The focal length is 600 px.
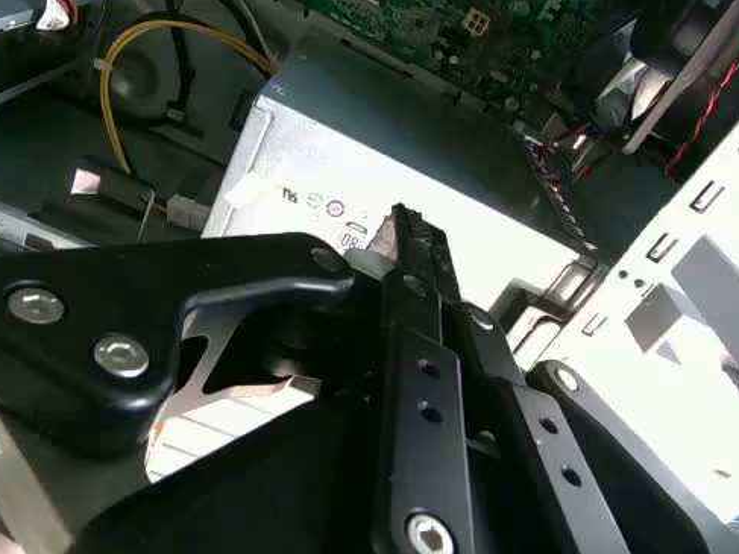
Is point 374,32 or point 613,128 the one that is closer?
point 613,128

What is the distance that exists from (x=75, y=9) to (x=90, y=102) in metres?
0.071

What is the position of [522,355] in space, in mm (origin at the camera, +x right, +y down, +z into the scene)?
(60, 31, 236)

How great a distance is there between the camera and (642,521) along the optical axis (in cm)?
9.5

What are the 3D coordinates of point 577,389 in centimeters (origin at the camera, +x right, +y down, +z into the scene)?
(4.0, 2.2, 11.7)

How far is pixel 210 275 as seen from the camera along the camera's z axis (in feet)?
0.315

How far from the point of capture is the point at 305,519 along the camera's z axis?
69 millimetres

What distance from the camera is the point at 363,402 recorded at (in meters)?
0.093

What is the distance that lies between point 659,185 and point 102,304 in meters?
0.198

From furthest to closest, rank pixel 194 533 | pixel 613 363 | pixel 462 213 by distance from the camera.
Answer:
pixel 613 363, pixel 462 213, pixel 194 533

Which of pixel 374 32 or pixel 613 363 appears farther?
pixel 613 363

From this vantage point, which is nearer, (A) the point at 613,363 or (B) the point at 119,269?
(B) the point at 119,269

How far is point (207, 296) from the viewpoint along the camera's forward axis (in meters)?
0.091

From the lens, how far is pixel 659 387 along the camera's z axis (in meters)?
0.461

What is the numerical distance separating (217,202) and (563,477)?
0.553 feet

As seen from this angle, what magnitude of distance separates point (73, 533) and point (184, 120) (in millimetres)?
328

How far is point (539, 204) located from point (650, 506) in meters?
0.175

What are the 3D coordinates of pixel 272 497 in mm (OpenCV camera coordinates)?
(-11, 26, 70)

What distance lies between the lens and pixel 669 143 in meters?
0.203

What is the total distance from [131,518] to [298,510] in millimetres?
19

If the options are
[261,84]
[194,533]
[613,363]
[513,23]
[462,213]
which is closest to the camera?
[194,533]

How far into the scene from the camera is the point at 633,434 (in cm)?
10.8

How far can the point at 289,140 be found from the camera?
0.681 ft
